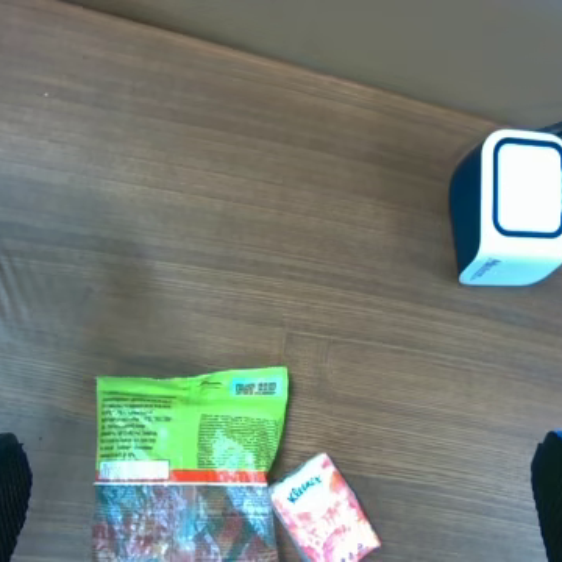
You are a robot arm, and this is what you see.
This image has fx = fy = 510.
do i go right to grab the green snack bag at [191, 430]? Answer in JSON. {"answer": false}
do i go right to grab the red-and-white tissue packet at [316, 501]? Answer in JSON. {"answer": true}
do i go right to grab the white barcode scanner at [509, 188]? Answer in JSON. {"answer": true}
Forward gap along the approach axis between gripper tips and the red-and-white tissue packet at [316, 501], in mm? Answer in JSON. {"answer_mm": 181}
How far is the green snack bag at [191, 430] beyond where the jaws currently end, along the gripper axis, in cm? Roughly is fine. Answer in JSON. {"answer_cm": 21}
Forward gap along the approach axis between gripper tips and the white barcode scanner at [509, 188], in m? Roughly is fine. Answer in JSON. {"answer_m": 0.35}
